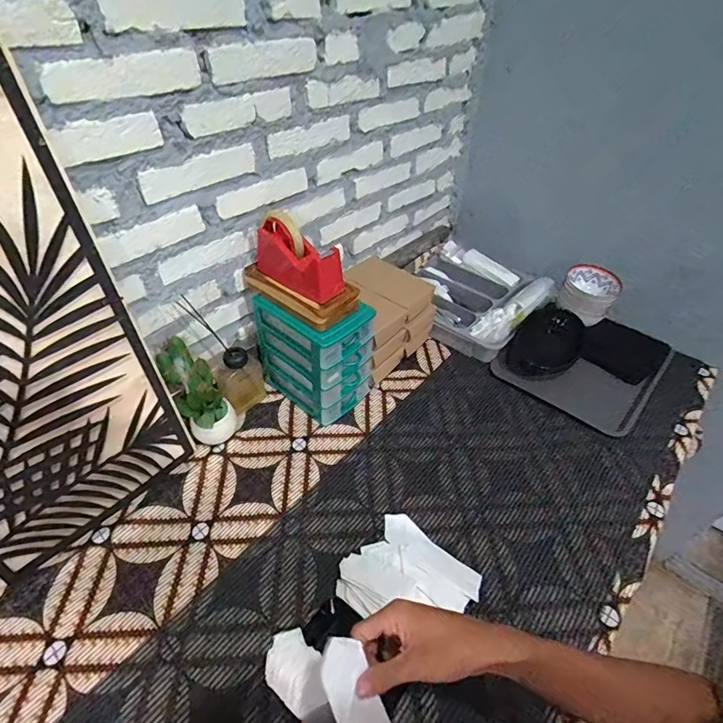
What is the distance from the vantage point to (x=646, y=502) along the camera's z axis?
27.88 inches

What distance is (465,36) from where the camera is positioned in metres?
0.903

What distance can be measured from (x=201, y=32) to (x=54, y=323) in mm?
412

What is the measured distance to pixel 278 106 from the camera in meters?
0.673

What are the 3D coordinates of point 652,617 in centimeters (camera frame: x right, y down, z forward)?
(88.2, 77.7, 130.1)

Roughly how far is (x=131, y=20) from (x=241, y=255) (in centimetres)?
33.8

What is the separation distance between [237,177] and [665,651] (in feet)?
5.461

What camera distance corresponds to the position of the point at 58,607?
1.910ft

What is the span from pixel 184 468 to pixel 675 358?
1.049 m

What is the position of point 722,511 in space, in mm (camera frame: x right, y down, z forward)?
(1136, 470, 1348)

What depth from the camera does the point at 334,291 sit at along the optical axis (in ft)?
2.286

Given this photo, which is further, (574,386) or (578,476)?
(574,386)

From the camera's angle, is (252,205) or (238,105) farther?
(252,205)

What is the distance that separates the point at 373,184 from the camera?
0.919 m

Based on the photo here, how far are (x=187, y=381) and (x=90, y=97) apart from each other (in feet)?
1.331

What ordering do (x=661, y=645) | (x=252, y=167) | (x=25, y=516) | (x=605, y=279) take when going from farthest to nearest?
(x=661, y=645)
(x=605, y=279)
(x=252, y=167)
(x=25, y=516)

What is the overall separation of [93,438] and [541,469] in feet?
2.352

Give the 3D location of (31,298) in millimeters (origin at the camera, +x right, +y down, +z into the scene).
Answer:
(-387, -74, 502)

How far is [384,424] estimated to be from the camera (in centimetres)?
82.2

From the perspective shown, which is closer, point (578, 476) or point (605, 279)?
point (578, 476)

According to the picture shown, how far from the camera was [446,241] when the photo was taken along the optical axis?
3.977 ft

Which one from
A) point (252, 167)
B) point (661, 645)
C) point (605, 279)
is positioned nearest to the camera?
point (252, 167)

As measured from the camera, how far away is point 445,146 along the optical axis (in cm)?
105.5
